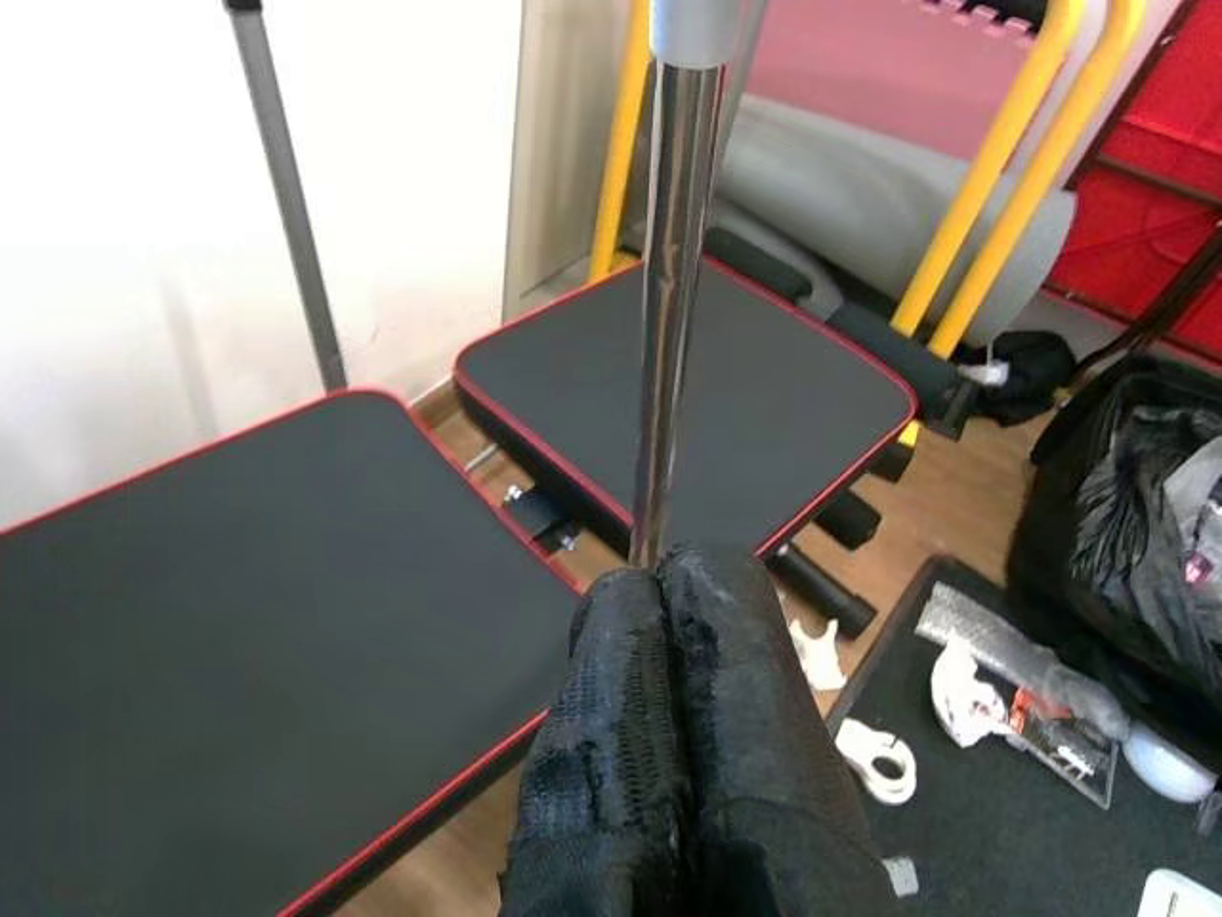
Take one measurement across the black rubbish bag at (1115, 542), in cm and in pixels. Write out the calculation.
True size ~ 44.7 cm
Edge pixels: (1115, 365), (1115, 694)
Apparent size = 694 - 365 = 329 px
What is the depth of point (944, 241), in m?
1.044
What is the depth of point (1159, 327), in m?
1.220
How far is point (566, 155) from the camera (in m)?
1.198
